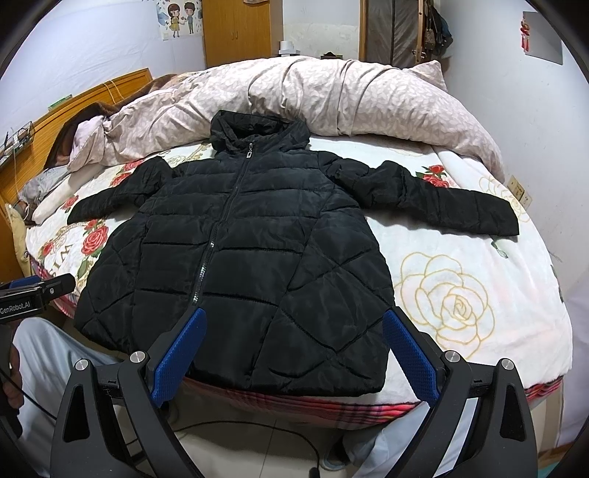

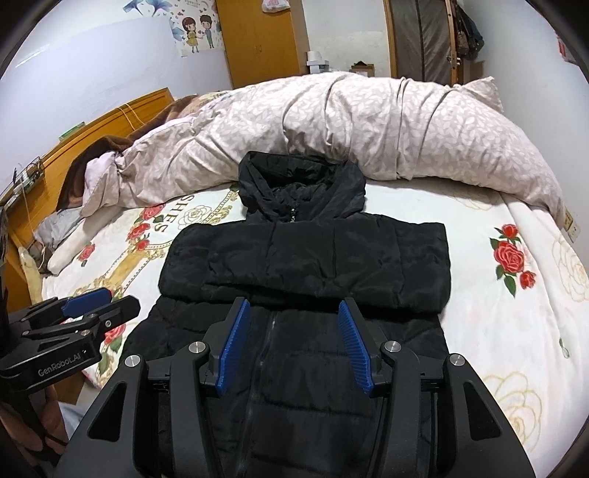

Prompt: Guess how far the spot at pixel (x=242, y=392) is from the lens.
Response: 22.8cm

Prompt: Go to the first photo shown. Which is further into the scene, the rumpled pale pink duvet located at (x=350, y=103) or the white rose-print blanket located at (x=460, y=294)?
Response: the rumpled pale pink duvet

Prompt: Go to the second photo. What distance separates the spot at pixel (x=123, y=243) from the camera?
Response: 56.2cm

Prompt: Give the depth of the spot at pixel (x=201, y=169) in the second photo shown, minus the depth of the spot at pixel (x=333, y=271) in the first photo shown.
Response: 34.4cm

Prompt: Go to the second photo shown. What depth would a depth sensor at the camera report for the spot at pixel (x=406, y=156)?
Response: 47.3cm

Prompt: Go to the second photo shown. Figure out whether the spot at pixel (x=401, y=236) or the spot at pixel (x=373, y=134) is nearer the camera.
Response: the spot at pixel (x=401, y=236)

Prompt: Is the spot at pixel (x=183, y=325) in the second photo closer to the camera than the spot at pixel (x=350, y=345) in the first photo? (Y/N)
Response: N

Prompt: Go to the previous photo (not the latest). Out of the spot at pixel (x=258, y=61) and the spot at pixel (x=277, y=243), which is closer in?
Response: the spot at pixel (x=277, y=243)

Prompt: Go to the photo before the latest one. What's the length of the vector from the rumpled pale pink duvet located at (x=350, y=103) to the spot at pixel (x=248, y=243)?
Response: 55.8cm

